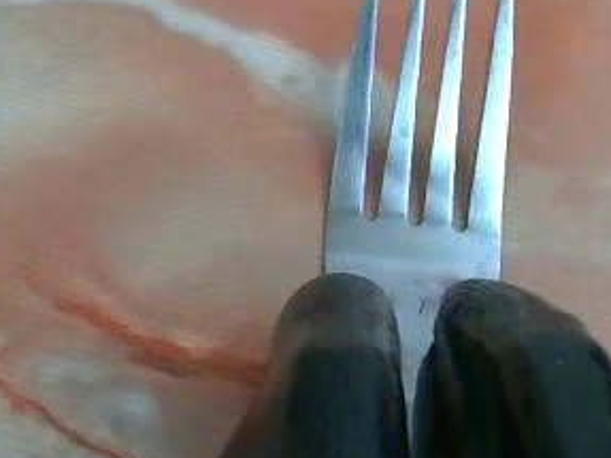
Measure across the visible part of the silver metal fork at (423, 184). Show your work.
Real span ≈ 2.5 cm
Edge pixels: (331, 180), (504, 189)
Span in the image = sqrt((504 - 331)^2 + (189 - 180)^2) = 173 px
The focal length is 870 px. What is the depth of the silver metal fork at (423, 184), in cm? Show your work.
Depth = focal length * real span / span in the image = 870 * 2.5 / 173 = 12.6 cm
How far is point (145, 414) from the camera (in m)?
0.105
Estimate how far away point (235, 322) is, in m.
0.111
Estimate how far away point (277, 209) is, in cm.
12.0
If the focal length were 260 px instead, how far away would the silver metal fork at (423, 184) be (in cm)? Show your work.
Depth = focal length * real span / span in the image = 260 * 2.5 / 173 = 3.8 cm
